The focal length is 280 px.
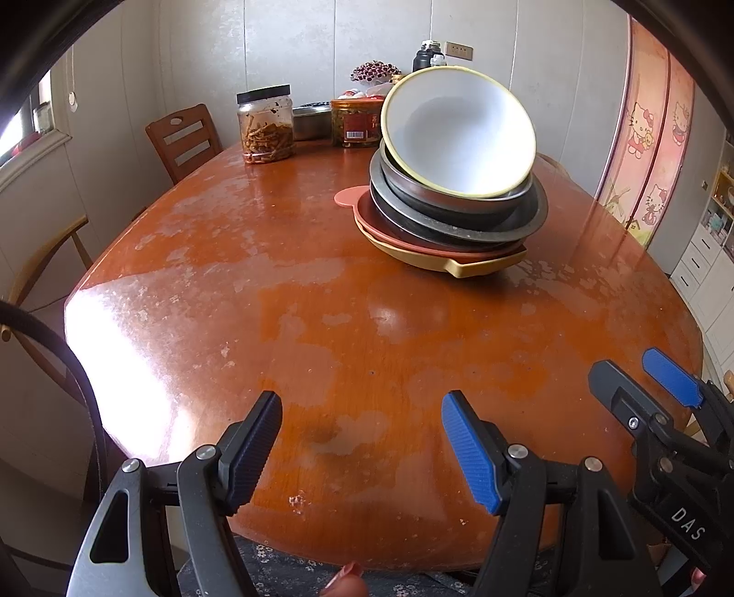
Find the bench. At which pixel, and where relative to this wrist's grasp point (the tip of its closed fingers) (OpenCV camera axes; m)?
(349,331), offset (-0.009, -0.028, 0.039)

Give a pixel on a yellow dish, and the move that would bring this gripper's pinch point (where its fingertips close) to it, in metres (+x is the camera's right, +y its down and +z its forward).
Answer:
(464, 267), offset (0.064, -0.069, 0.039)

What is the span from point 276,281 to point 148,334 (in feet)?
0.357

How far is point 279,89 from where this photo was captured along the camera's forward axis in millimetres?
326

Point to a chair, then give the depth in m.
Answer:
(184, 138), 0.813 m

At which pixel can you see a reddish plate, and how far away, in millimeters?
[367, 216], 197 millimeters

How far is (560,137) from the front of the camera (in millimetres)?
959

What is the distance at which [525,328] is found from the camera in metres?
0.173

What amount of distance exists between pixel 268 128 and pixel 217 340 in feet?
1.275

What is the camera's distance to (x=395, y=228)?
0.187 meters

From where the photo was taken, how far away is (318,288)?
0.195m

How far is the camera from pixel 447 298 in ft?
0.622

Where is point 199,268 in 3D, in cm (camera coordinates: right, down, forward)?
(-14.4, -4.5, 21.3)

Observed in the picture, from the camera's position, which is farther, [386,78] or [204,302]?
[386,78]

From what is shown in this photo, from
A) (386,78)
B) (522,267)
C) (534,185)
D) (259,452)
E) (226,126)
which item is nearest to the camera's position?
(259,452)

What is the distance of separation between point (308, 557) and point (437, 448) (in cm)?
8.0

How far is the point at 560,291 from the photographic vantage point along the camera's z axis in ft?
0.657

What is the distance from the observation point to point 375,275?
8.03 inches

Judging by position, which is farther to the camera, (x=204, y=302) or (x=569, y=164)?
(x=569, y=164)

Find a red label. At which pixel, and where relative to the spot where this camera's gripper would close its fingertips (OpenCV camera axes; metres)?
(356, 122), offset (-0.014, -0.393, 0.288)

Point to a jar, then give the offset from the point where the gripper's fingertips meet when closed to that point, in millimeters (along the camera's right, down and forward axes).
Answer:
(266,124), offset (-158, -353, 227)

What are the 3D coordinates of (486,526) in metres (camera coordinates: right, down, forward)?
(0.056, 0.094, 0.095)

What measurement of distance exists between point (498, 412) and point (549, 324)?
90 millimetres
